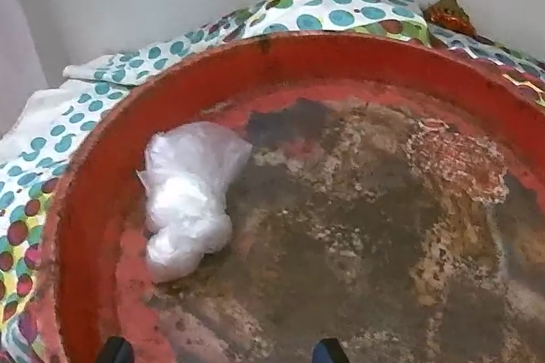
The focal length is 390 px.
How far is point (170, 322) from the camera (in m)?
0.170
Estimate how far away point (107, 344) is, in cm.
10.7
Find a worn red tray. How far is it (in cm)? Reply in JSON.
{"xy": [415, 214], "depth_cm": 19.6}
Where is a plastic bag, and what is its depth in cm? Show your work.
Location: (194, 162)
Opposite edges: (167, 281), (204, 122)
Size in pixels = sqrt((204 - 167)^2 + (281 - 122)^2) = 163 px
Actual size ≈ 7.4 cm
Depth = focal length * actual size / size in pixels = 390 * 7.4 / 163 = 17.7 cm
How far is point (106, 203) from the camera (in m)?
0.199
